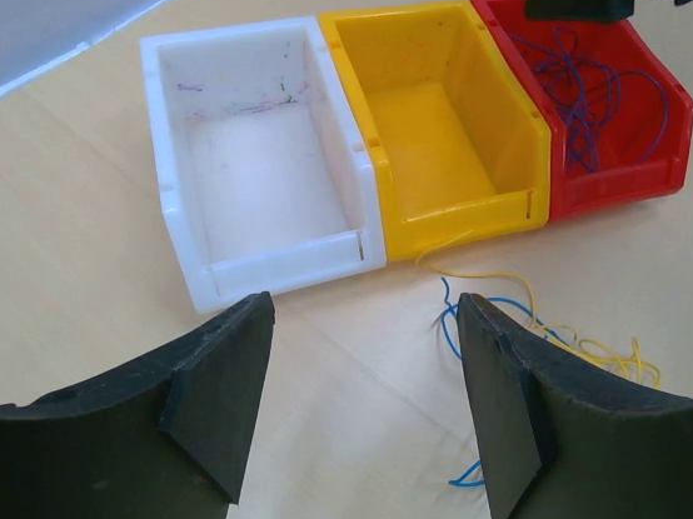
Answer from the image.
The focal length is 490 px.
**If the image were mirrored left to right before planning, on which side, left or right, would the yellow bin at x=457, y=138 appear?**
Left.

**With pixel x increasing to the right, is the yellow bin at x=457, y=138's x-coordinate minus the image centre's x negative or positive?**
Positive.

